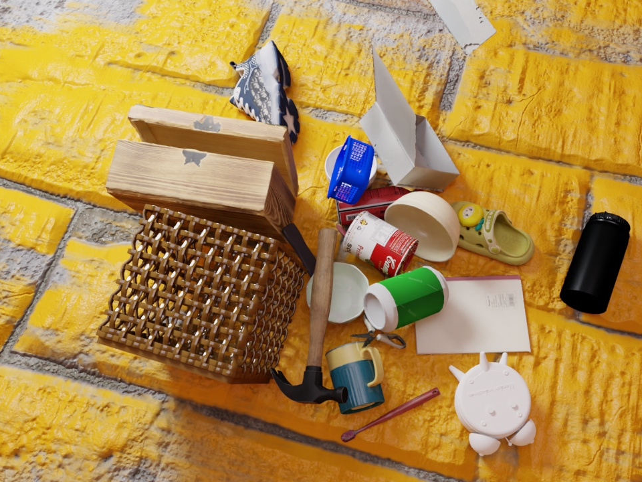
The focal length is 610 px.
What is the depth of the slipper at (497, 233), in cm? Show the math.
Edges: (458, 219), (534, 245)
Real span parallel to the image plane: about 15.4 cm
Span in pixels = sqrt((534 - 458)^2 + (245 - 219)^2) = 80 px
Distance = focal length * real span / span in pixels = 610 * 15.4 / 80 = 117.4 cm
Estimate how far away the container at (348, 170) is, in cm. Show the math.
Edges: (365, 142), (339, 201)
Real span parallel to the image plane: about 12.0 cm
Span in pixels = sqrt((365 - 339)^2 + (201 - 142)^2) = 64 px
Distance = focal length * real span / span in pixels = 610 * 12.0 / 64 = 114.4 cm
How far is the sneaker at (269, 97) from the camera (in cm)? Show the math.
Edges: (270, 40), (291, 143)
Real span parallel to the image plane: about 22.3 cm
Span in pixels = sqrt((291 - 270)^2 + (143 - 40)^2) = 105 px
Distance = focal length * real span / span in pixels = 610 * 22.3 / 105 = 129.6 cm
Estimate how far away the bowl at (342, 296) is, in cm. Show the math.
Edges: (306, 287), (368, 287)
Real span parallel to the image plane: about 11.5 cm
Span in pixels = 368 - 306 = 62 px
Distance = focal length * real span / span in pixels = 610 * 11.5 / 62 = 113.1 cm
